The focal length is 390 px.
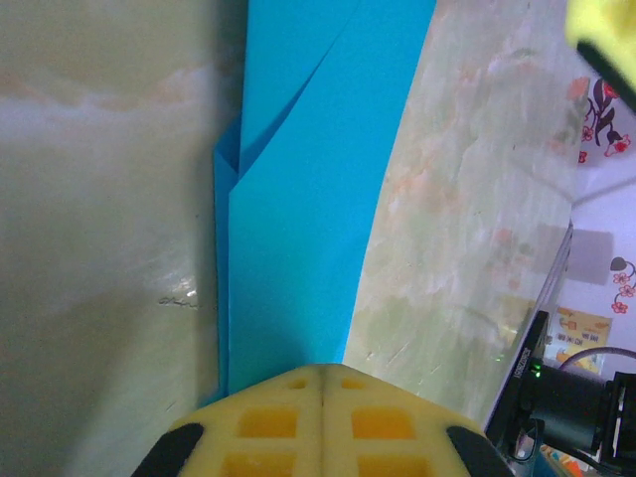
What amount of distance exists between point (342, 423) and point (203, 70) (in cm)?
6.2

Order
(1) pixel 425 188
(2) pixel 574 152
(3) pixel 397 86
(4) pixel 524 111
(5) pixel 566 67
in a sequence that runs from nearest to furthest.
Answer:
(3) pixel 397 86, (1) pixel 425 188, (4) pixel 524 111, (5) pixel 566 67, (2) pixel 574 152

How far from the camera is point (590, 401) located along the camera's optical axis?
0.324 meters

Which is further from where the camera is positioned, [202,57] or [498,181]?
[498,181]

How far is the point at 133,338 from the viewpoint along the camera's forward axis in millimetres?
60

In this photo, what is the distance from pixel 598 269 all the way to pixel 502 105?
1.728 feet

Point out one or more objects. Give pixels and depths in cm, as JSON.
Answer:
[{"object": "folded paper", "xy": [308, 199], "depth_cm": 8.1}]

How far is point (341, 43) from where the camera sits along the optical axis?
0.264 ft

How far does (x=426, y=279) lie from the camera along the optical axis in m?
0.151

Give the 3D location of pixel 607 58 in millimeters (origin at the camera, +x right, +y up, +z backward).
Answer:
(64, 40, -85)

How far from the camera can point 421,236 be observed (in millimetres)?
141

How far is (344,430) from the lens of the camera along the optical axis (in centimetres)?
6.3

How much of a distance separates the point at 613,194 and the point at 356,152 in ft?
1.974

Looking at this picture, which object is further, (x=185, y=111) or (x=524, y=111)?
(x=524, y=111)

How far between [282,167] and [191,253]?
0.076 feet

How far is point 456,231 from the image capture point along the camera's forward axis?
0.558 feet

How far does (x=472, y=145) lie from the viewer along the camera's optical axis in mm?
168

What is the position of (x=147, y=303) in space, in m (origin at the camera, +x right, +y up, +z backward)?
(-0.027, -0.010, -0.061)
